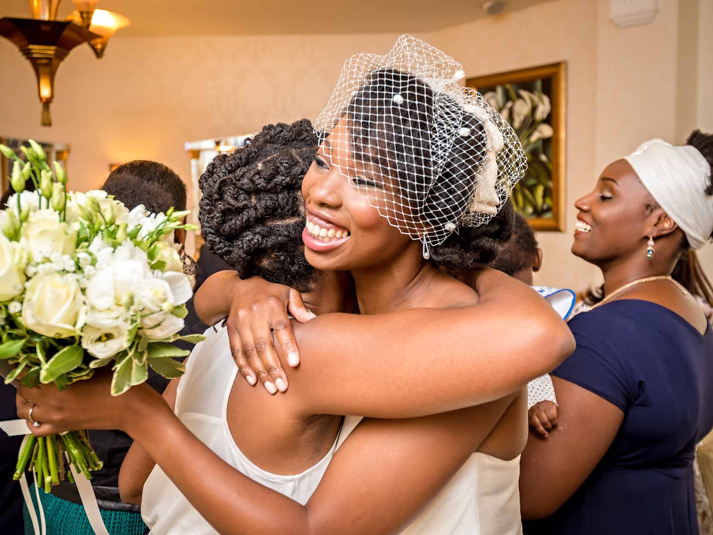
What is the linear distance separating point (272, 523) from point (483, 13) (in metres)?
6.32

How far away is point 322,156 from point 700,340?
125 cm

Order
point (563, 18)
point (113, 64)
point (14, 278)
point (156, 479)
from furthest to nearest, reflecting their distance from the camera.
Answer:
point (113, 64), point (563, 18), point (156, 479), point (14, 278)

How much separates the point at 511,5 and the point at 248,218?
5.72m

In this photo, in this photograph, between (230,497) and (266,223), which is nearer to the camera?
(230,497)

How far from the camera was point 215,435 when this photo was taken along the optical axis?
1246 millimetres

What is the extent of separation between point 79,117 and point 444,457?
281 inches

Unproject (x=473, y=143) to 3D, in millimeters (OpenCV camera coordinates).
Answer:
(211, -224, 1228)

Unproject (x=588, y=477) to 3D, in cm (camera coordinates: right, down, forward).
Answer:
(61, 56, 180)

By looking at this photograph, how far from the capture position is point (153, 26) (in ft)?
22.4

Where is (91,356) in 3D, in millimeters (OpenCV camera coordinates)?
(-441, 148, 1115)

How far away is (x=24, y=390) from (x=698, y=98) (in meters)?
5.52

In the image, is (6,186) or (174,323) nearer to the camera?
(174,323)

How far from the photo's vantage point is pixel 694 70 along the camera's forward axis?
17.4 ft

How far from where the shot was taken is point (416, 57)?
55.2 inches

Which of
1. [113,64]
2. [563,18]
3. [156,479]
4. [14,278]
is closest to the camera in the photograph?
[14,278]

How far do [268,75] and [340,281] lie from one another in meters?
6.39

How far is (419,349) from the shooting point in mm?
1025

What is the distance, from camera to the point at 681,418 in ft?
5.60

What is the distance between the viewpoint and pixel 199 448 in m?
1.12

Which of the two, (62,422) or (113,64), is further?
(113,64)

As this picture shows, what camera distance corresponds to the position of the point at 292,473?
1197 millimetres

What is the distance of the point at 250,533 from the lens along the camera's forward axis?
1.07 meters
